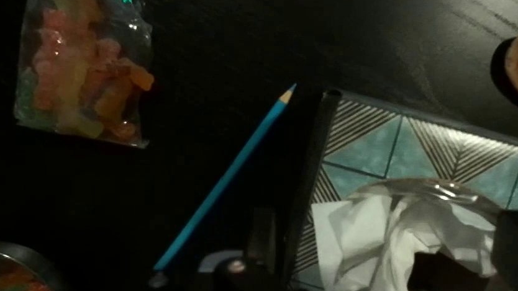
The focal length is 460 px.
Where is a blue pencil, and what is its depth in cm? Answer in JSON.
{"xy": [272, 115], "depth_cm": 31.3}
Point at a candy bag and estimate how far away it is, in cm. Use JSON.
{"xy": [85, 78], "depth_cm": 28.7}
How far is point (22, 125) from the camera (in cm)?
30.2
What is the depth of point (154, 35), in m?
0.304
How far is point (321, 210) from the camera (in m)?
0.195
